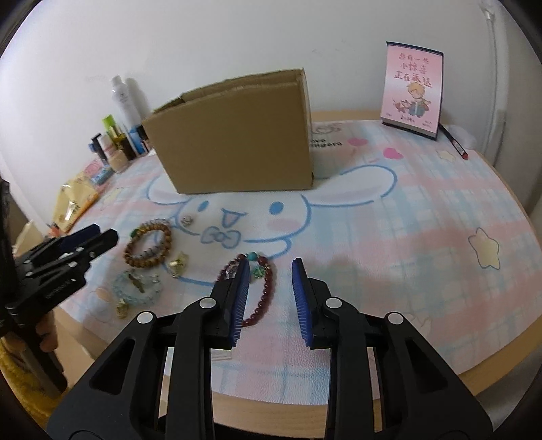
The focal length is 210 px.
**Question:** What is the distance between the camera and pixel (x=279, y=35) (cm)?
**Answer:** 30.2 cm

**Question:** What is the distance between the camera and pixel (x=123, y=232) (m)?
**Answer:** 0.242 m

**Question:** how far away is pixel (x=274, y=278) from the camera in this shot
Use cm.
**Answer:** 15.9 cm

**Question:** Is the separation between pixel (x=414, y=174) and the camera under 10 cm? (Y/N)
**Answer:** N

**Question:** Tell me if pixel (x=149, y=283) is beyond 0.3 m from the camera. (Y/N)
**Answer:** N

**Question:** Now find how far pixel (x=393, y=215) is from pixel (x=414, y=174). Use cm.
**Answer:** 8.0 cm

